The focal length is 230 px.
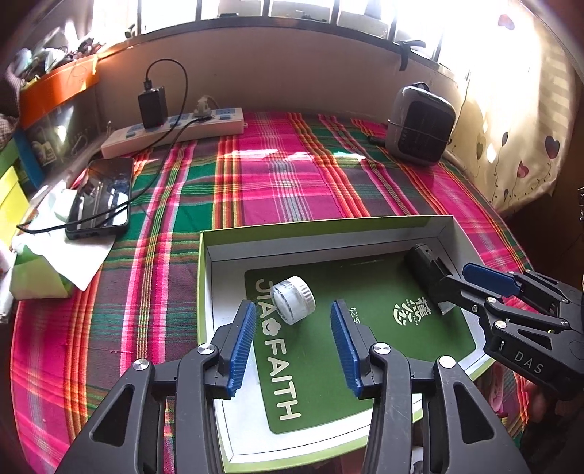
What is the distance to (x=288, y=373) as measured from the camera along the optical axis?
0.123 metres

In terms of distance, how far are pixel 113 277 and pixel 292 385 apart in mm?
165

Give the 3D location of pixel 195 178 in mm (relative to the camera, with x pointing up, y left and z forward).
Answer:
(78, 108, 229)

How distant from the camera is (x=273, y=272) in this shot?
168 mm

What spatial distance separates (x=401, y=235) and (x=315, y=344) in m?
0.127

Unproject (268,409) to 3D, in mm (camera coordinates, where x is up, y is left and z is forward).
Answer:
(-95, 13, 107)

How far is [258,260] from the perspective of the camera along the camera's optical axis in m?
0.173

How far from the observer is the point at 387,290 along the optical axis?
168 millimetres

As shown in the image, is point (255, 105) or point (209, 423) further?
point (255, 105)

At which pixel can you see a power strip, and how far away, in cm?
(174, 130), 27.6 cm

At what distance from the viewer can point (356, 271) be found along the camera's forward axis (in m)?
0.176

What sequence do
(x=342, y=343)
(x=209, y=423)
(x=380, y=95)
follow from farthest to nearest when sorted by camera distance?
1. (x=380, y=95)
2. (x=342, y=343)
3. (x=209, y=423)

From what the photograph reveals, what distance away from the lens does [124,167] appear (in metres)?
0.227

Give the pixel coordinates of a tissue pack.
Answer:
[39,270]

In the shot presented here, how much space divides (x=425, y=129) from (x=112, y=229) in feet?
1.432

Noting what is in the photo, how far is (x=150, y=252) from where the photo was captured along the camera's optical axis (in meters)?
0.166

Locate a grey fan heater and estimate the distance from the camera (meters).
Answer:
[421,125], 0.274 meters

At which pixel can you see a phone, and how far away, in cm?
[102, 196], 17.8 cm

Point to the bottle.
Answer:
(426, 265)

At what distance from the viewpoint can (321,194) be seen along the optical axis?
0.775ft

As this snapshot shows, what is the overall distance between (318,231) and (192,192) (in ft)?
0.460

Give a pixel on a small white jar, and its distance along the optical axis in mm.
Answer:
(294, 299), 129 mm

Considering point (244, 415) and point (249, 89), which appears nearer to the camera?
point (244, 415)
